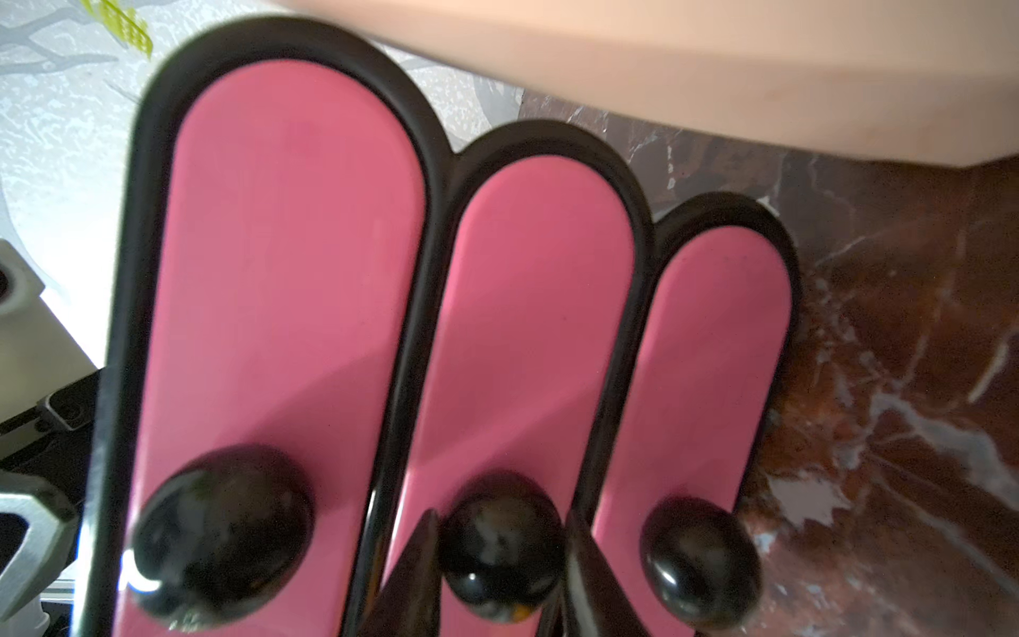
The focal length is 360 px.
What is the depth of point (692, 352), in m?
0.102
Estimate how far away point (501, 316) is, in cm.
8.8
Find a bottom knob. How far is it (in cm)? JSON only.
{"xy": [504, 538], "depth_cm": 8.1}
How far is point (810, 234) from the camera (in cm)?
12.2
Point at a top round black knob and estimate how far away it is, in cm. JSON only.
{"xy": [221, 536], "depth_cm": 6.4}
